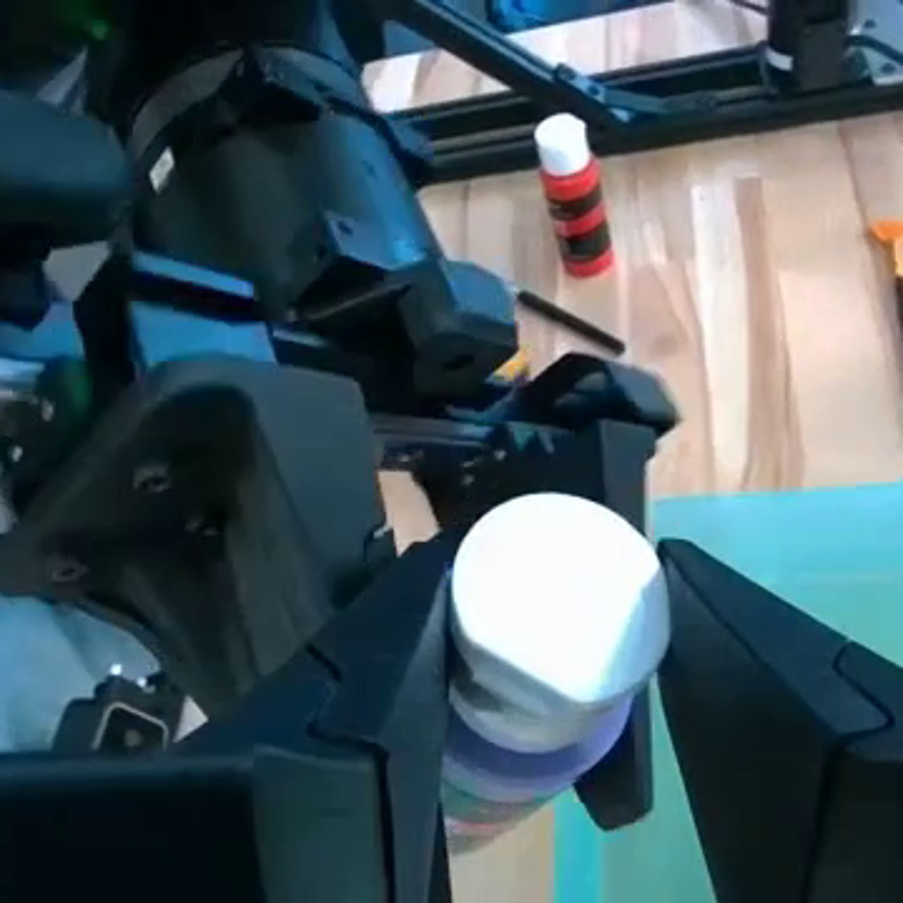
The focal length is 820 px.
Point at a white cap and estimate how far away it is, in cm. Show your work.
Location: (558, 585)
Opposite edges: (474, 526), (637, 689)
Span in the image = sqrt((637 - 474)^2 + (689 - 526)^2) = 231 px
Actual span ≈ 2.7 cm
Depth = focal length * actual span / span in the image = 820 * 2.7 / 231 = 9.6 cm
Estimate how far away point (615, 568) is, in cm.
9.9
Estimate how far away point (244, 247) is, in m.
0.140
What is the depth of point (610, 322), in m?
0.493
